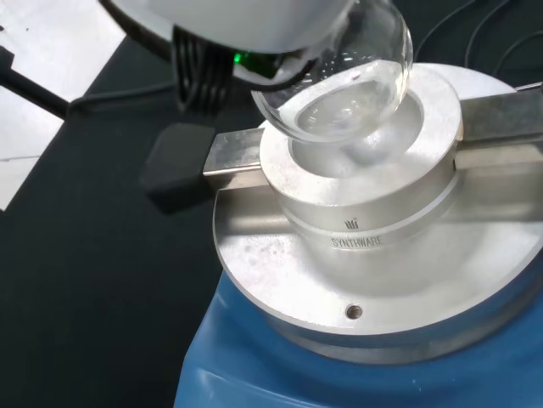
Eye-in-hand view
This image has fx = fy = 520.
1. What depth does the camera see the block located at <374, 205> at in cm?
17.8 centimeters
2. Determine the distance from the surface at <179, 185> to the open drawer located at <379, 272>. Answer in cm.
no open drawer visible
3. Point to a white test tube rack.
not in this picture
